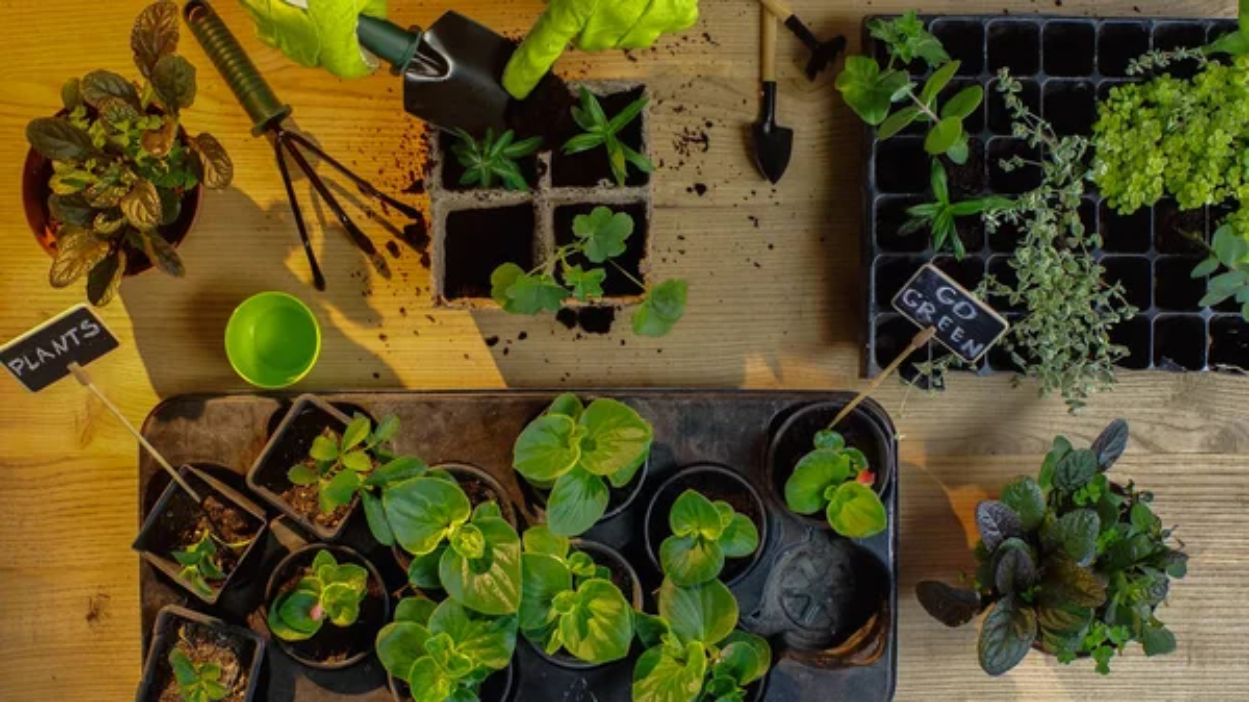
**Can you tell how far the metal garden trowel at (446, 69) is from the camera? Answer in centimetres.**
Looks like 103.1 cm.

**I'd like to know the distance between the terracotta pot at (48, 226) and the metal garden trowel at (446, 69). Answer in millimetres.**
About 330 mm apart.

